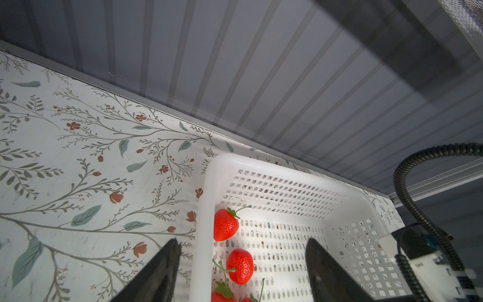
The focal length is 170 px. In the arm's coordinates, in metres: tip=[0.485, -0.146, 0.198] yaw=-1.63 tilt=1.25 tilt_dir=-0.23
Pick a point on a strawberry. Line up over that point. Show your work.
Strawberry: at (240, 259)
Going straight down, the gripper lands at: (201, 270)
Error right in the picture ≈ 0.071 m
Error up in the picture ≈ 0.025 m
Picture right, in the arm's axes = (cos(yaw), sin(yaw)) = (cos(-1.63), sin(-1.63)) = (-0.059, -0.998)
Picture up, in the arm's axes = (-sin(yaw), cos(yaw)) = (0.998, -0.059)
Move = error right × picture right + error up × picture up = 0.071 × (-0.059, -0.998) + 0.025 × (0.998, -0.059) = (0.021, -0.072) m
Target = tip + move = (0.485, -0.146) + (0.021, -0.072) = (0.506, -0.218) m
Length of the move = √(0.021² + (-0.072)²) = 0.075 m
Lined up before moving (within 0.02 m)? 0.075 ≥ 0.02, so no
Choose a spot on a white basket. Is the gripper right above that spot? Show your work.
White basket: at (304, 205)
Going straight down, the gripper lands at: (201, 270)
Error right in the picture ≈ 0.201 m
Error up in the picture ≈ 0.119 m
Picture right, in the arm's axes = (cos(yaw), sin(yaw)) = (cos(-1.63), sin(-1.63)) = (-0.059, -0.998)
Picture up, in the arm's axes = (-sin(yaw), cos(yaw)) = (0.998, -0.059)
Move = error right × picture right + error up × picture up = 0.201 × (-0.059, -0.998) + 0.119 × (0.998, -0.059) = (0.107, -0.208) m
Target = tip + move = (0.485, -0.146) + (0.107, -0.208) = (0.592, -0.354) m
Length of the move = √(0.107² + (-0.208)²) = 0.234 m
Lined up (within 0.02 m)? 0.234 ≥ 0.02, so no
